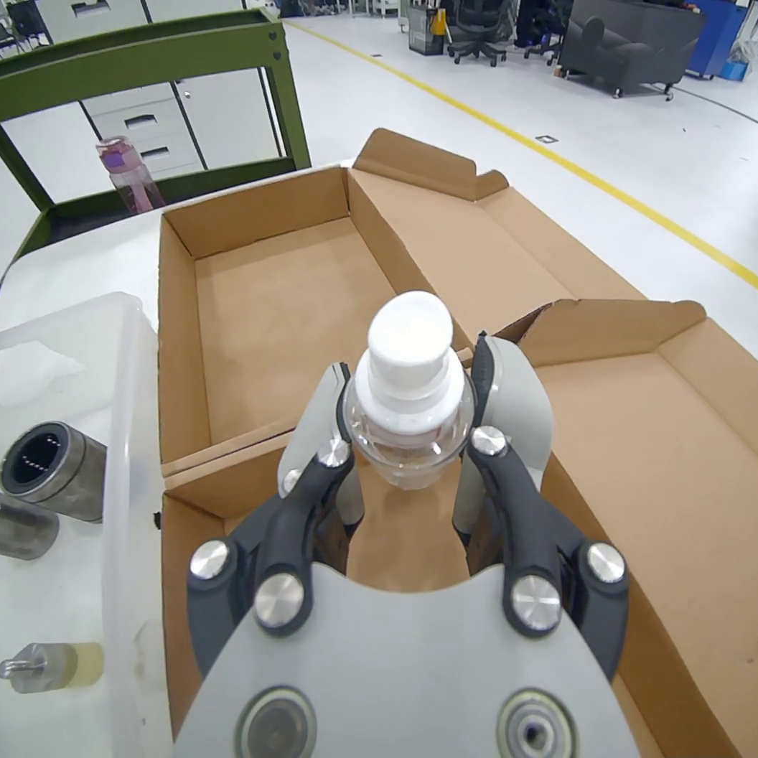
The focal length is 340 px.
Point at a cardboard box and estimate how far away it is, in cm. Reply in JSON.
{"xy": [752, 532], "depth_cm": 20.4}
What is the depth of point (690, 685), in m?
0.137
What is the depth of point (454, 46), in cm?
335.2
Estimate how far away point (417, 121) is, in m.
2.308
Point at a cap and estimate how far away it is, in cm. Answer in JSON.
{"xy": [408, 375], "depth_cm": 7.9}
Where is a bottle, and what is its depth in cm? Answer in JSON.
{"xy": [130, 174], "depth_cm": 66.1}
